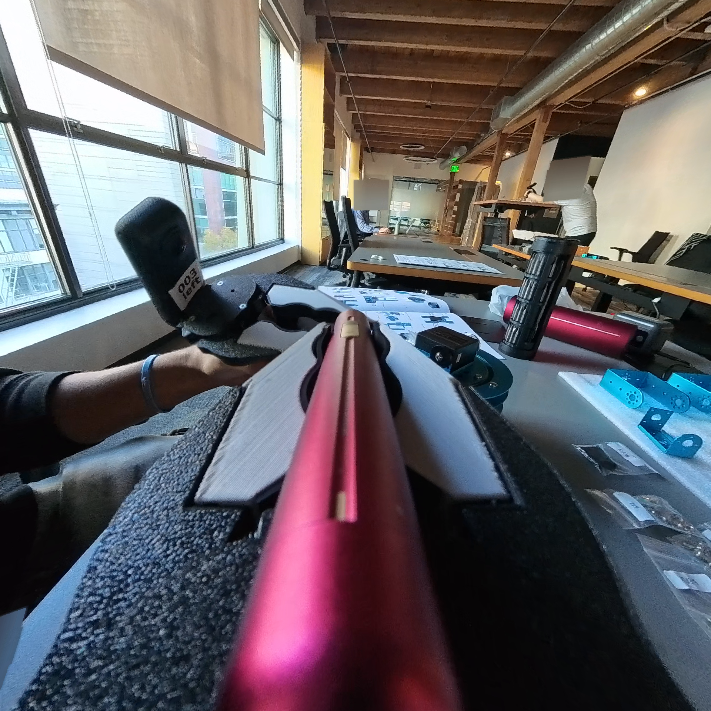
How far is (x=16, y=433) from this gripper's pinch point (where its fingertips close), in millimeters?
352

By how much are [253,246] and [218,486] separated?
165.97 inches

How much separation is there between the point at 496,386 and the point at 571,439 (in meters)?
0.138

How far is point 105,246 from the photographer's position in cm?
184.0

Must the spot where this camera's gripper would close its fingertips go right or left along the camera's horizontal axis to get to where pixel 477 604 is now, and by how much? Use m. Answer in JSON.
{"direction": "right", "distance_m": 0.019}

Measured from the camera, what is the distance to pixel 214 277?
8.425 ft

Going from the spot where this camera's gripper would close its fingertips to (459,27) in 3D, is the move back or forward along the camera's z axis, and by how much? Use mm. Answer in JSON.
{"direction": "forward", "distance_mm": 3981}

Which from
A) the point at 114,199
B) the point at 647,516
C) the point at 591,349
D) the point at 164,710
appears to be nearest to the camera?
the point at 164,710

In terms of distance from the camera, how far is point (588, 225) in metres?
3.478

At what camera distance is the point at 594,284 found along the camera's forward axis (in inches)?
71.39

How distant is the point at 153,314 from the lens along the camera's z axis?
1918 millimetres

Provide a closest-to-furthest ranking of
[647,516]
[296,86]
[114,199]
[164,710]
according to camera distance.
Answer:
[164,710], [647,516], [114,199], [296,86]

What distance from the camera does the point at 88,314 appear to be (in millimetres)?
1587

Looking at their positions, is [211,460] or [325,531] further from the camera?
[211,460]

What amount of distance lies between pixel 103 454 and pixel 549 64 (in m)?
7.027

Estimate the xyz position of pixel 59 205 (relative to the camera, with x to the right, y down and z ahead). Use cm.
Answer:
(-154.6, -78.5, 156.0)

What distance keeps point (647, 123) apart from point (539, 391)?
7.439 m

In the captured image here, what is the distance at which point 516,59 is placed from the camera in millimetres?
4561

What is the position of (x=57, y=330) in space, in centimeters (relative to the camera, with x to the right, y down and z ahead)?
(-138.0, -11.4, 138.0)

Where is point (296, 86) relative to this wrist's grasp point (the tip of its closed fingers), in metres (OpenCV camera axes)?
(-0.796, -3.610, 3.873)

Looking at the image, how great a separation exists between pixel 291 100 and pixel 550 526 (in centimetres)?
544.3

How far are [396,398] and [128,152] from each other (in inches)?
106.00

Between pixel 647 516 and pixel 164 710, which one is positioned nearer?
pixel 164 710

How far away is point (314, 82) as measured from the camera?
399.5cm

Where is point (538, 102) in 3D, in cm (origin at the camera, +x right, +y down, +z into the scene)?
(297.4, -411.7, 484.5)

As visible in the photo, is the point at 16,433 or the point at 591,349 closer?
the point at 16,433

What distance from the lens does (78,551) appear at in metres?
0.316
